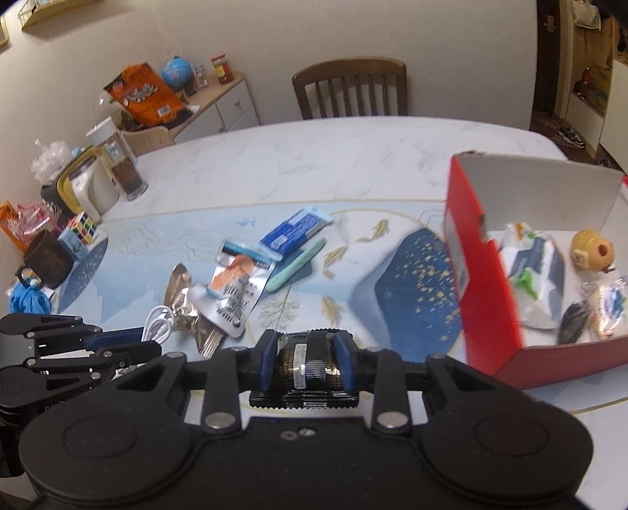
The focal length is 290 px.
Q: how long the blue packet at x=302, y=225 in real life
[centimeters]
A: Around 9.4 cm, longest side.
